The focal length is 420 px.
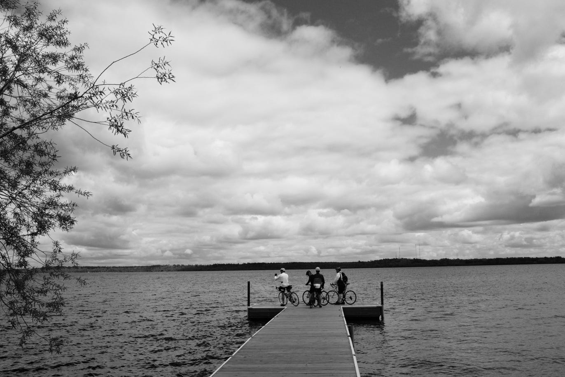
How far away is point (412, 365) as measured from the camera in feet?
67.0

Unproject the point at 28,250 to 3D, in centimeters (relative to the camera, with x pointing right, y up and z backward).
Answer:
(-563, -138, -932)

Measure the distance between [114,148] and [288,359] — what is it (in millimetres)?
8381

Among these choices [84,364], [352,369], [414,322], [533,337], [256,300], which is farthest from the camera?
[256,300]

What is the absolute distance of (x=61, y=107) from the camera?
28.5 ft

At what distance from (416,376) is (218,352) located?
10397mm

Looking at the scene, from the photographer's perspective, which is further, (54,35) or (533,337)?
(533,337)

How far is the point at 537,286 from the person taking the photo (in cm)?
7858

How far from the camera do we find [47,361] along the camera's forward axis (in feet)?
72.5

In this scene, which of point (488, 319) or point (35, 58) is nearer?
point (35, 58)

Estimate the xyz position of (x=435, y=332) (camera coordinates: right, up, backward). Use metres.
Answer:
(10.59, -9.98, -29.54)

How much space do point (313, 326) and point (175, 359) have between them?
25.6 feet

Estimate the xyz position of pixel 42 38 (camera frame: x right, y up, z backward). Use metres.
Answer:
(-5.85, 3.65, -10.26)

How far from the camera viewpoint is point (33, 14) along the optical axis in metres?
10.2

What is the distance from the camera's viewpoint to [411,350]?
23802 mm

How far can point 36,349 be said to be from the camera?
993 inches

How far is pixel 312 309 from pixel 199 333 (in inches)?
347

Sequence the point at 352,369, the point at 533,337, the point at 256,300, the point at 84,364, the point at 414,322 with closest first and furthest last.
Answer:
the point at 352,369 → the point at 84,364 → the point at 533,337 → the point at 414,322 → the point at 256,300

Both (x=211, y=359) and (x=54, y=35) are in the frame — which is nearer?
(x=54, y=35)

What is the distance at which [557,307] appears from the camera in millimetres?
44977

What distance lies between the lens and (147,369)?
2000cm

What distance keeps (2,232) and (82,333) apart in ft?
86.2

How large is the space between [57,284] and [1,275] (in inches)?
51.2
